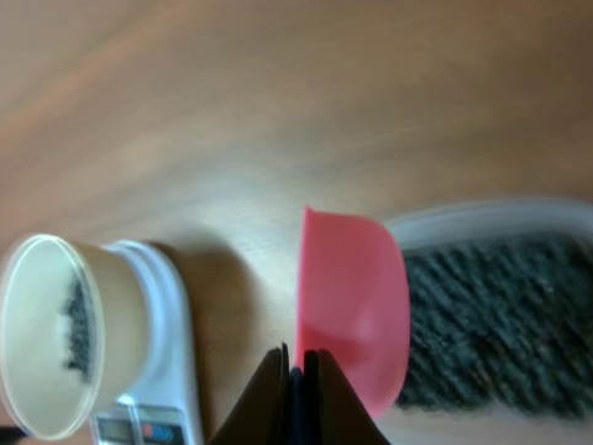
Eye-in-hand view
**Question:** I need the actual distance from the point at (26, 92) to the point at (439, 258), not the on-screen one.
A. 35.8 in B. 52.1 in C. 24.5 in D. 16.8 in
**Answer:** C.

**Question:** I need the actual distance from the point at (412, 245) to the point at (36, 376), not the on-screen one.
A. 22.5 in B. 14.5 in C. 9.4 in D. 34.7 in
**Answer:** B.

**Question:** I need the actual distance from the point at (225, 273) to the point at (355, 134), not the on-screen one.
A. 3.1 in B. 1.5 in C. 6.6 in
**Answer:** C.

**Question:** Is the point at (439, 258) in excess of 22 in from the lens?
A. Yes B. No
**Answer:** B.

